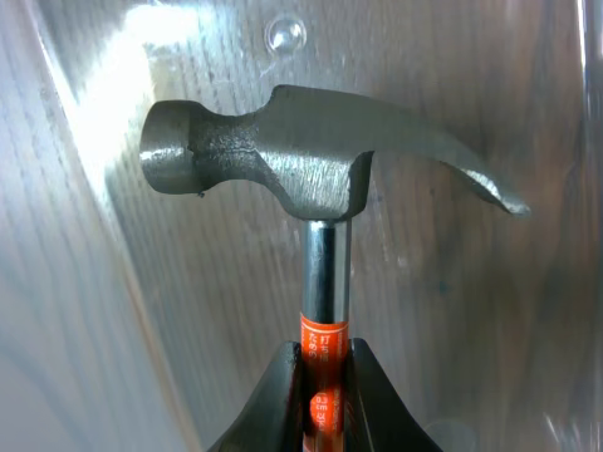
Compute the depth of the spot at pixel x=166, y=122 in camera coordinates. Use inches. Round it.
The depth is 3 inches.
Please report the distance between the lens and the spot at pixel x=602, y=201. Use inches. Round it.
Somewhere near 5 inches.
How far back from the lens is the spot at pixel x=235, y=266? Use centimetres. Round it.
The camera is 15 centimetres from the spot at pixel x=235, y=266.
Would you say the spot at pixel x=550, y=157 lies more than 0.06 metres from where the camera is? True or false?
True
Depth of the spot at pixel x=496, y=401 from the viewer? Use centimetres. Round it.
15 centimetres from the camera.
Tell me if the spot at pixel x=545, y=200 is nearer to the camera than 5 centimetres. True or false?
False
